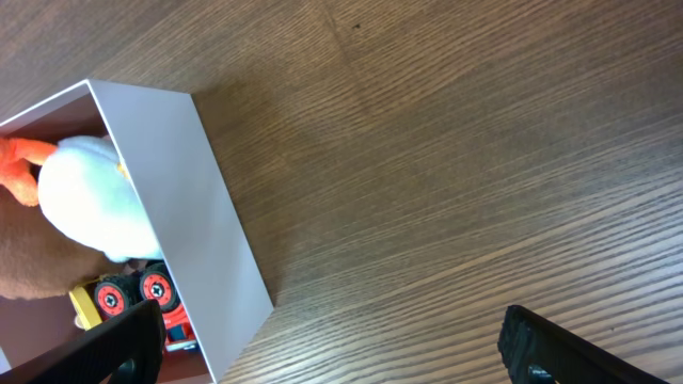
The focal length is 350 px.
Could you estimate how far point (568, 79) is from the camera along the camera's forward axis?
0.219 metres

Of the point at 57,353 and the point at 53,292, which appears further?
the point at 53,292

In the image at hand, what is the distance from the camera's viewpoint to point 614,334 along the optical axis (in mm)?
239

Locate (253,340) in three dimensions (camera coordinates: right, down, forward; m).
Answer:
(-0.075, 0.132, 0.304)

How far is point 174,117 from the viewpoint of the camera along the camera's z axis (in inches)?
9.79

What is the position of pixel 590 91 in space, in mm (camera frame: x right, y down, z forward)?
(160, -63, 218)

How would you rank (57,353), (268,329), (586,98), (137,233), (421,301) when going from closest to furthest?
(57,353)
(586,98)
(137,233)
(421,301)
(268,329)

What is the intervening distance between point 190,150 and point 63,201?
8.7cm

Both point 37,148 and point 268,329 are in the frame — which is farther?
point 268,329

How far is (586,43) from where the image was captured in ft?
0.701

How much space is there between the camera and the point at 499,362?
26.0cm

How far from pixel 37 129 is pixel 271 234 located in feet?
0.573

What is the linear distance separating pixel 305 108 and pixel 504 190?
153 millimetres

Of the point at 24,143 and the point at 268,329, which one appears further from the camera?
the point at 268,329

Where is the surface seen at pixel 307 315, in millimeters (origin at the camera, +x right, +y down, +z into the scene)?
(-25, 104, 288)

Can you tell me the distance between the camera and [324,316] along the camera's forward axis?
0.285 m

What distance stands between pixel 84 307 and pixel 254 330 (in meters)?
0.128

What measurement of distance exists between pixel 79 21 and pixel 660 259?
0.471 m

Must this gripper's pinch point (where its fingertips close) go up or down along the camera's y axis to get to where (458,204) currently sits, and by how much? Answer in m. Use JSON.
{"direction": "up", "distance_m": 0.025}

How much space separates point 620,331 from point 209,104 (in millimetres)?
343

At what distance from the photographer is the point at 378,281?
27.0cm

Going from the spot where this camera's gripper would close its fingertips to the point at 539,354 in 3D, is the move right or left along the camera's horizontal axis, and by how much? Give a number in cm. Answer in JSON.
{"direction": "right", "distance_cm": 4.7}

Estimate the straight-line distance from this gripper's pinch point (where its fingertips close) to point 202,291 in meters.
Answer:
0.151

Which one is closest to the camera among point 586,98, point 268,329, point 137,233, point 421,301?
point 586,98

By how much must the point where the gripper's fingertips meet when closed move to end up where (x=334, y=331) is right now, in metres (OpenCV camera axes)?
(-0.003, 0.081, 0.190)

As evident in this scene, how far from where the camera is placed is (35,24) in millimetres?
296

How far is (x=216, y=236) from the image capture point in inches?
9.81
